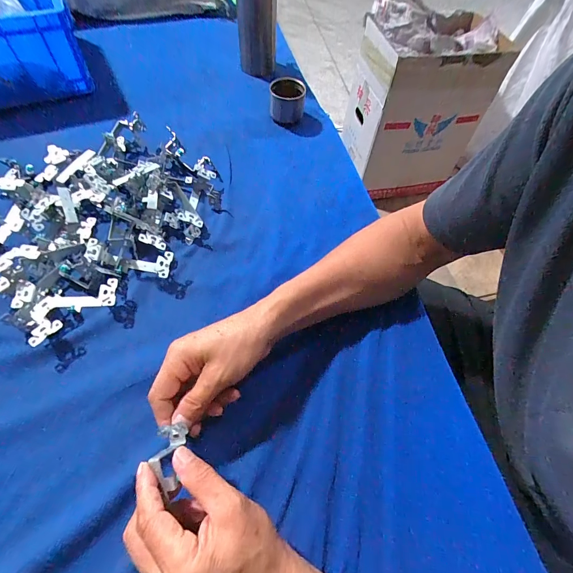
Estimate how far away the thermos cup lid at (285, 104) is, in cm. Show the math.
Opposite edges: (287, 76), (287, 125)
Physical span ~ 8.8 cm
Apparent span = 125 - 76 = 49 px
Focal length ~ 330 px
Depth = focal length * physical span / apparent span = 330 * 8.8 / 49 = 59.3 cm
